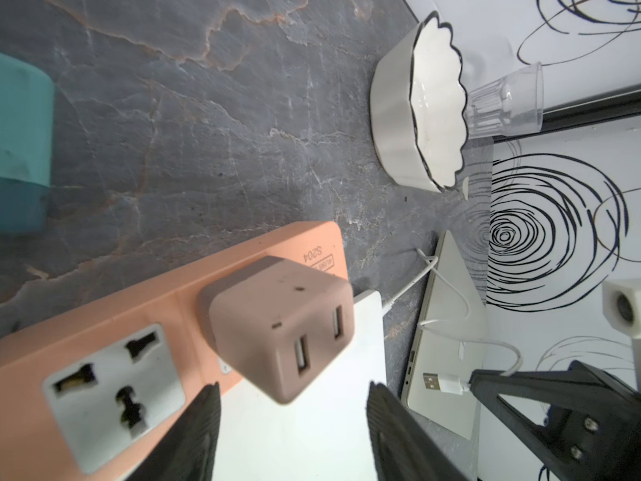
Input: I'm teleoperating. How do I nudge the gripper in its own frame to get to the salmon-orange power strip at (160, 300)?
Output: 5 cm left, 3 cm up, 2 cm forward.
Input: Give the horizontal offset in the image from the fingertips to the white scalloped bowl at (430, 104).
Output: 15 cm right.
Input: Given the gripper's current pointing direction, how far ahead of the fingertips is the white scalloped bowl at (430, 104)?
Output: 27 cm.
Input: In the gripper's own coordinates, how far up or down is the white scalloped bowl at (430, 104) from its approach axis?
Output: 8 cm up.
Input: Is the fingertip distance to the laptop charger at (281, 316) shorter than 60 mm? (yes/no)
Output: Yes.
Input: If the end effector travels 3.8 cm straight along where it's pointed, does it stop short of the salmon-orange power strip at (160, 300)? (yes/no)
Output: No.
